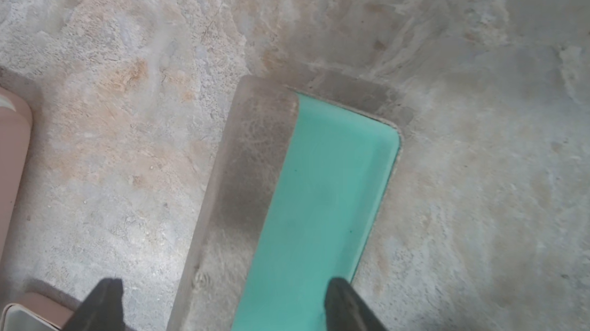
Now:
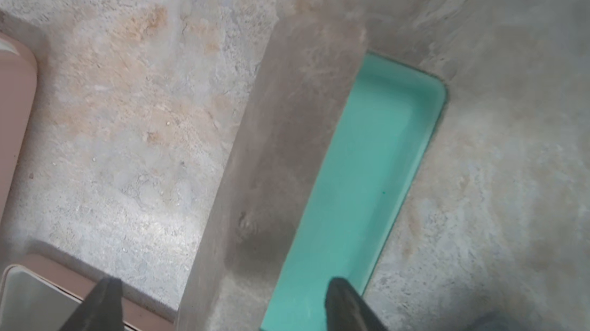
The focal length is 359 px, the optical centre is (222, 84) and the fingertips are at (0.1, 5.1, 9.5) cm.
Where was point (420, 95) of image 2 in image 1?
[378, 139]
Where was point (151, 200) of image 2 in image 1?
[138, 240]
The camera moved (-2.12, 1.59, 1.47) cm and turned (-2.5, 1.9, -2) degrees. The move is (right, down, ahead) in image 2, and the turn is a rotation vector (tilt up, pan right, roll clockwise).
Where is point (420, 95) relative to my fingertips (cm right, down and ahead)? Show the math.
In image 1: (378, 139)
Lens distortion: small
Corrected for the turn = (378, 139) rotated by (2.5, -1.9, 2) degrees = (361, 128)
Parallax in x = 361 − 420 = -59 px
Pixels from centre = 361 − 222 = 139 px
Depth = (focal length × move right − pixels from centre × move ahead) / parallax = (359 × (-2.12) − 139 × 1.47) / (-59) = (-761.08 − 204.33) / (-59) = -965.41 / (-59) = 16.4 cm
Right of the camera = (x − centre x) × depth / focal length = (420 − 222) × 16.4 / 359 = 9.0 cm
Down from the camera = (y − centre y) × depth / focal length = (95 − 84) × 16.4 / 359 = 0.5 cm
Offset = (right, down, depth) − fingertips = (9.0, 0.5, 16.4) − (0.1, 5.1, 9.5) = (8.9, -4.6, 6.9) cm
Would the fingertips close on that exact spot? no
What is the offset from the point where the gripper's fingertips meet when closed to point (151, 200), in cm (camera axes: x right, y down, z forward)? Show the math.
In image 1: (138, 240)
Lens distortion: small
Corrected for the turn = (138, 240) rotated by (2.5, -1.9, 2) degrees = (122, 220)
Parallax in x = 122 − 151 = -29 px
Pixels from centre = 122 − 222 = -100 px
Depth = (focal length × move right − pixels from centre × move ahead) / parallax = (359 × (-2.12) − (-100) × 1.47) / (-29) = (-761.08 − (-147)) / (-29) = -614.08 / (-29) = 21.2 cm
Right of the camera ≈ -4.2 cm
Down from the camera ≈ 6.4 cm
Offset = (right, down, depth) − fingertips = (-4.2, 6.4, 21.2) − (0.1, 5.1, 9.5) = (-4.3, 1.3, 11.7) cm
Would the fingertips close on that exact spot? no
